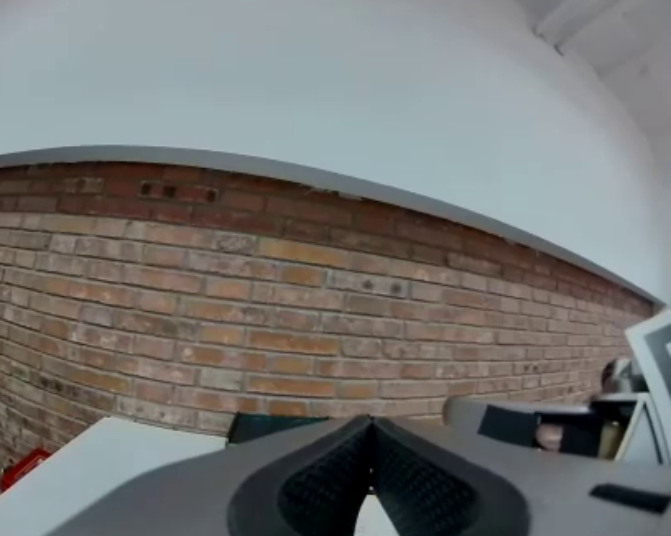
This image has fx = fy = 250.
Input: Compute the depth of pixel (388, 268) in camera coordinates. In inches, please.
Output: 27.7 in
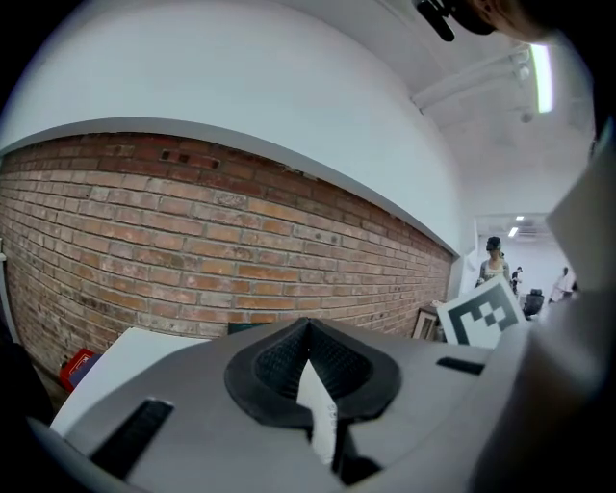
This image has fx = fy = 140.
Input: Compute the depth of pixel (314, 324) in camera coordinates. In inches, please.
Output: 3.9 in
